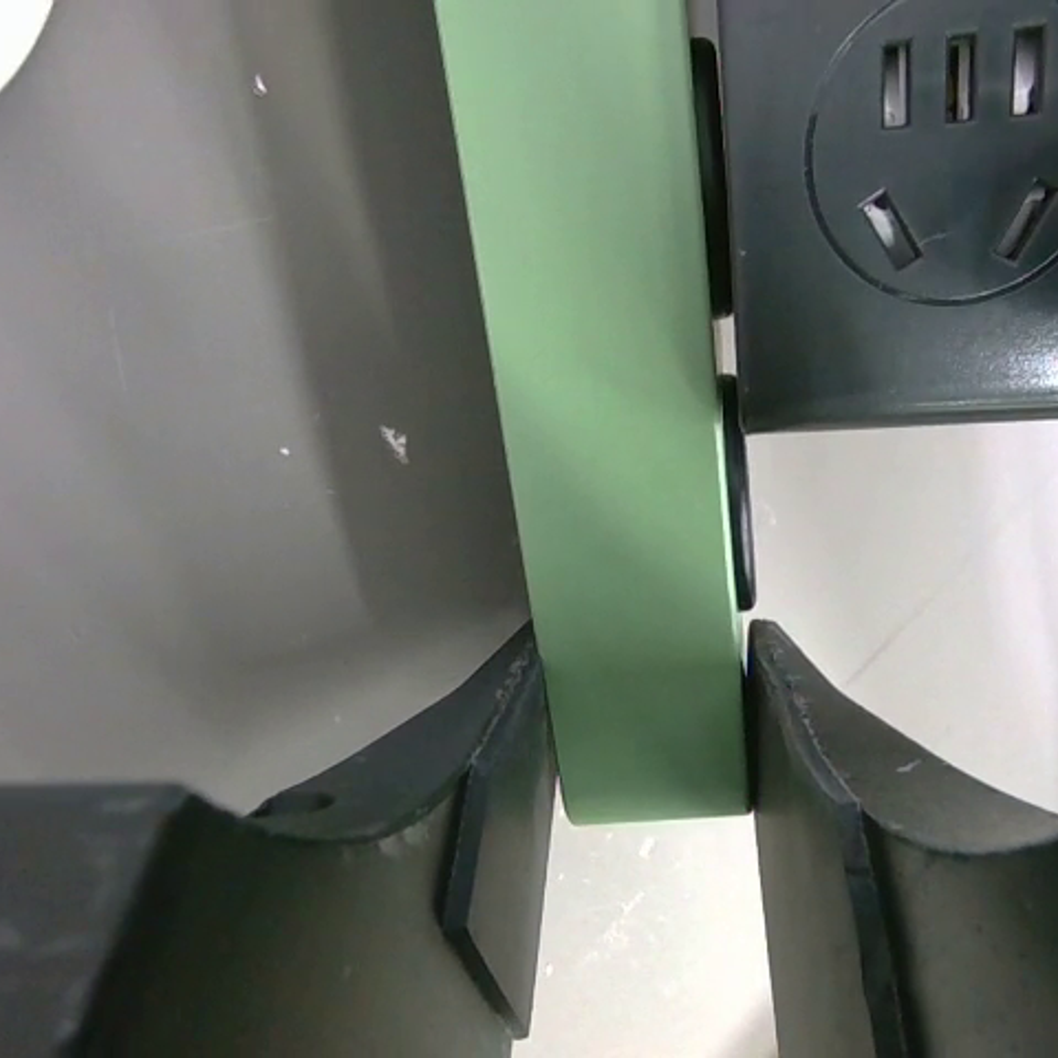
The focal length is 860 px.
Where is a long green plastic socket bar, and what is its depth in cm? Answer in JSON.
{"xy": [569, 89], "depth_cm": 9.8}
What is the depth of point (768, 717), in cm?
11.2
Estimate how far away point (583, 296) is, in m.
0.105
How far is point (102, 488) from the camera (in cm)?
11.0
